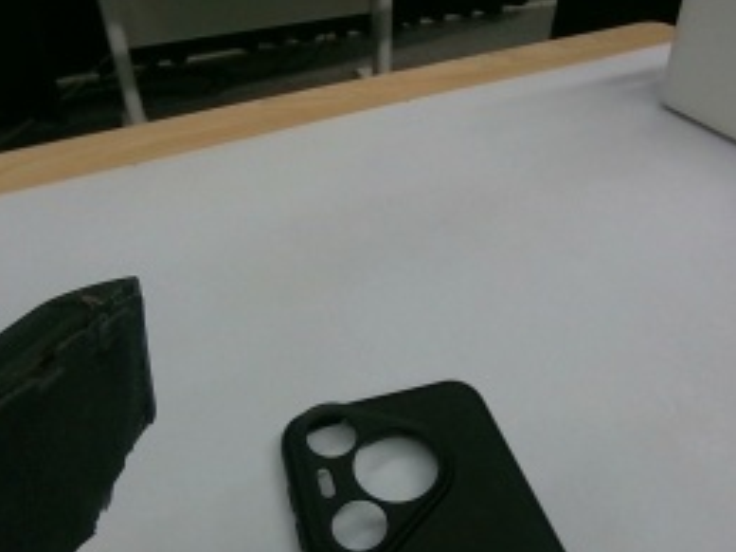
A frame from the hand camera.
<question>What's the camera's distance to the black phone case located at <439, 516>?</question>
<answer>19.0 centimetres.</answer>
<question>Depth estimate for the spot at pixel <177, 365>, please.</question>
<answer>25.5 centimetres.</answer>
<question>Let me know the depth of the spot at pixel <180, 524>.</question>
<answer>20.1 centimetres.</answer>
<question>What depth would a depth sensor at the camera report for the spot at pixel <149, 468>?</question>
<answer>21.7 centimetres.</answer>
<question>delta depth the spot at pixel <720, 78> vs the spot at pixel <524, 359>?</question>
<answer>14.5 centimetres.</answer>
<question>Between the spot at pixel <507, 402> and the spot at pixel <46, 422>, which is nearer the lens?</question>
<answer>The spot at pixel <46, 422>.</answer>
